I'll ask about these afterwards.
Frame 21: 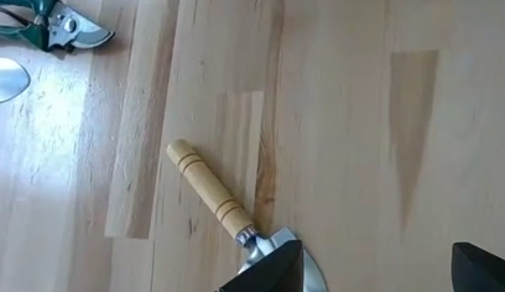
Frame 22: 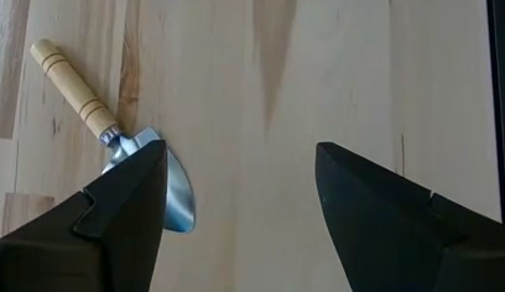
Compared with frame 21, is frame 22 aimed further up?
no
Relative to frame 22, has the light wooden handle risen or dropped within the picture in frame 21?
dropped
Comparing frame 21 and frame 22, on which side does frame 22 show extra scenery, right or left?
right
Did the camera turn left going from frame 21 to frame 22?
no
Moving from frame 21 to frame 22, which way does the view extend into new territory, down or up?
down
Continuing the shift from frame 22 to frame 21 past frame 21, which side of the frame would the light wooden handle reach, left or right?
right
